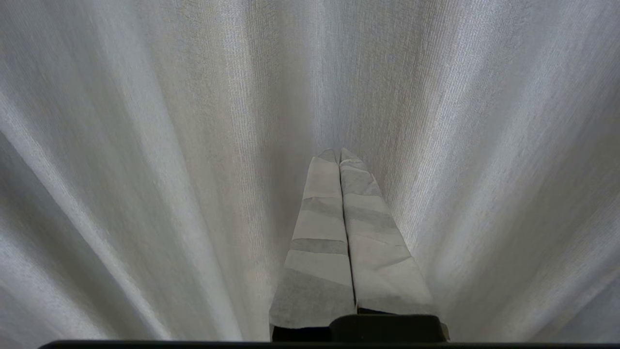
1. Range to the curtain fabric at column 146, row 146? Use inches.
8.4 inches from the camera.
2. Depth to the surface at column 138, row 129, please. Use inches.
The camera is 8.1 inches from the surface at column 138, row 129.
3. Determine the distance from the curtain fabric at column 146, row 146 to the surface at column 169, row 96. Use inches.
Roughly 1.7 inches in a straight line.
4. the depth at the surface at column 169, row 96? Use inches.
Estimated at 7.6 inches.
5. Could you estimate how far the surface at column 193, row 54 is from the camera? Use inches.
Looks like 7.1 inches.
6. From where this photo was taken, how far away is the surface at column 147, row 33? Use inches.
Estimated at 6.9 inches.
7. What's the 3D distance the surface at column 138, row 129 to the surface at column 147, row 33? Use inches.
Roughly 2.4 inches.
